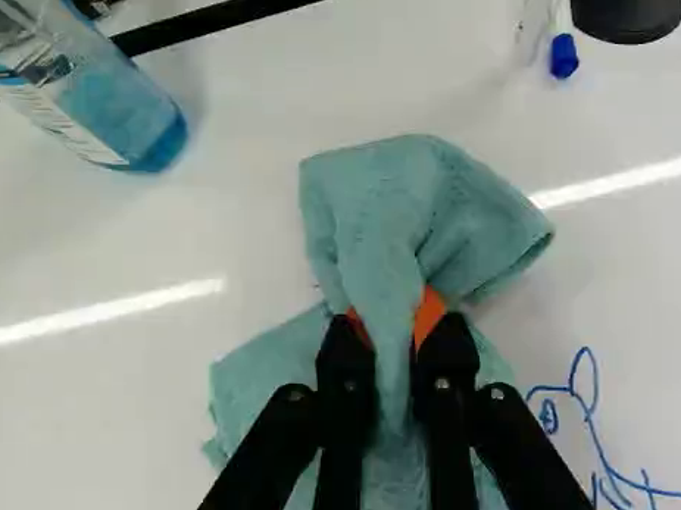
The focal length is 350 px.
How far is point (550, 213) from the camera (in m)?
0.22
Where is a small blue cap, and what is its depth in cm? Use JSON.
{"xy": [564, 56], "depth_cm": 24.3}
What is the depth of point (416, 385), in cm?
13.1
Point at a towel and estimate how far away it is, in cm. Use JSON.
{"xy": [403, 213], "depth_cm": 14.2}
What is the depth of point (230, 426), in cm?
17.7
